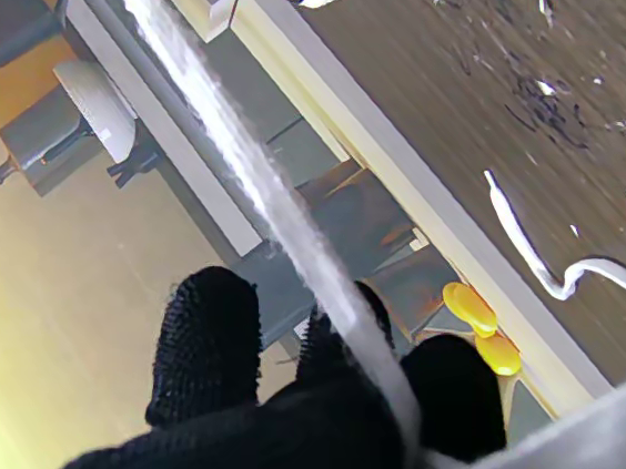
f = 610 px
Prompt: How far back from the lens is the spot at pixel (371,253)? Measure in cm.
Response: 49.8 centimetres.

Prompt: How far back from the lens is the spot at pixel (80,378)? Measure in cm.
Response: 51.1 centimetres.

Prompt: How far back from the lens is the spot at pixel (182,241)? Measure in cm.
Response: 53.5 centimetres.

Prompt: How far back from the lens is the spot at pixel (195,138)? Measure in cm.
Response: 56.7 centimetres.

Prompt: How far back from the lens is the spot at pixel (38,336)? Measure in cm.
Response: 52.3 centimetres.

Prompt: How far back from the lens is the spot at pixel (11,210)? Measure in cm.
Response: 56.2 centimetres.

